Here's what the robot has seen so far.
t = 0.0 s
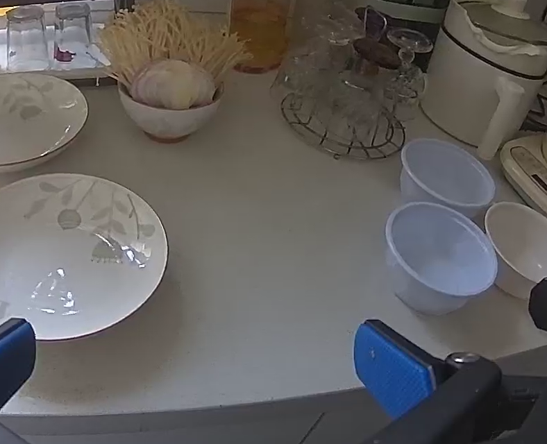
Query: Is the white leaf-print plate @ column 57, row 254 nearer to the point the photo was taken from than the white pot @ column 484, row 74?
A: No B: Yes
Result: B
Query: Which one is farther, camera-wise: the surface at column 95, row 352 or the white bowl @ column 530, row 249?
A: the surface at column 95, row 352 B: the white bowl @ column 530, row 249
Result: B
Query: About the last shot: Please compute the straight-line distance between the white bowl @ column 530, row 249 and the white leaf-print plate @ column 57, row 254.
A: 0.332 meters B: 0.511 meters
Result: B
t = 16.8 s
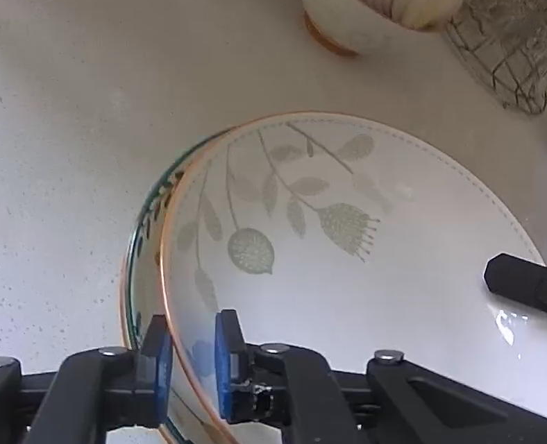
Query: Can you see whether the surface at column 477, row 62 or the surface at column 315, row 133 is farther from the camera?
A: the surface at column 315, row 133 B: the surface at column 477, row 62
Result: B
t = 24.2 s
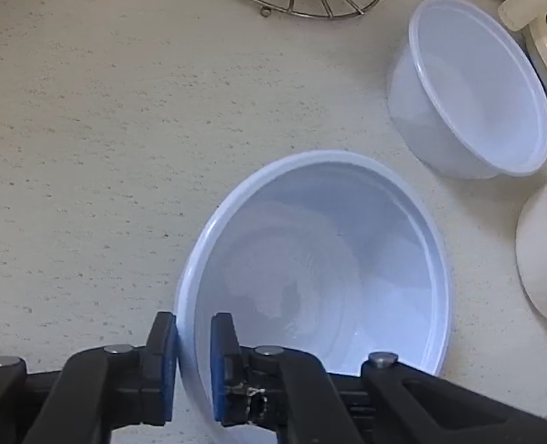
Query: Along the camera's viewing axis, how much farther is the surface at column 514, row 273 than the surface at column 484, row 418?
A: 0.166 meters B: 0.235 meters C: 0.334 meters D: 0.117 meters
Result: B
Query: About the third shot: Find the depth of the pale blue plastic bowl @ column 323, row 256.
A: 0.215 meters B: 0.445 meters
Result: A
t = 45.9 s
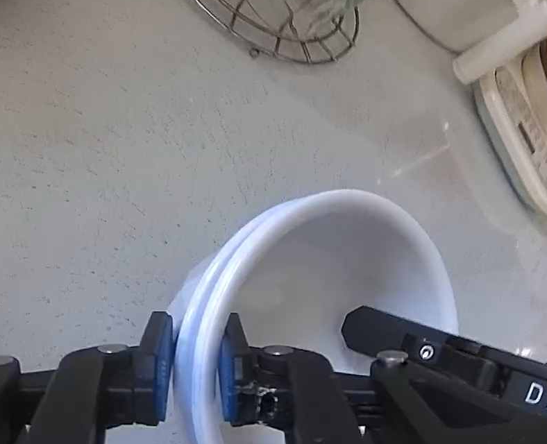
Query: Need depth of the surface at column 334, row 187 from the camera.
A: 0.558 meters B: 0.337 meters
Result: B
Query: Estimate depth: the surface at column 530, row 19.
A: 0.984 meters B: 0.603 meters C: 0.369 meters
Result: C
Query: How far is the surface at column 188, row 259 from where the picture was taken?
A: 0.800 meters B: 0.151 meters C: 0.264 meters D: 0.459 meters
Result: C
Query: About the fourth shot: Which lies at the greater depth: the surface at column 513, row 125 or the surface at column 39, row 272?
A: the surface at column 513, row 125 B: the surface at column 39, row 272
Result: A
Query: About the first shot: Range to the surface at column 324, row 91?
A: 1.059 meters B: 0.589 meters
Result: B
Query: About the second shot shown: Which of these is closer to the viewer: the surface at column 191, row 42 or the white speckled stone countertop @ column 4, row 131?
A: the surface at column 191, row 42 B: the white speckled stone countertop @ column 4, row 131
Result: B
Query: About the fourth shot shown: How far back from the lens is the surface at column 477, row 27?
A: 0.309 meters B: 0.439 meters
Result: B
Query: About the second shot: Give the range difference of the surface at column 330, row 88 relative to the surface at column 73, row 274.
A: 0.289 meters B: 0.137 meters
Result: B
